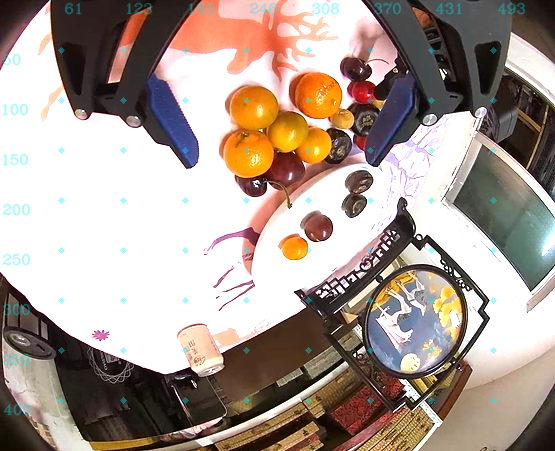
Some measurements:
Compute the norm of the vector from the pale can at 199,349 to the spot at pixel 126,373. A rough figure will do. About 91 centimeters
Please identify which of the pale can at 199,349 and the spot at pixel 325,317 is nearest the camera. The pale can at 199,349
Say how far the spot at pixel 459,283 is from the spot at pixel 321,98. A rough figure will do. About 60 centimeters
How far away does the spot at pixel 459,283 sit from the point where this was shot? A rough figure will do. About 42 centimeters
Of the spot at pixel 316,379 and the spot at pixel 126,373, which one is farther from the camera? The spot at pixel 316,379
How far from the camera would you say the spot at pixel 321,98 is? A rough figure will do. About 15 centimeters
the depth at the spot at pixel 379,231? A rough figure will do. About 56 centimeters
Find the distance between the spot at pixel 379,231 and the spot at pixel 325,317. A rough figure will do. About 28 centimeters
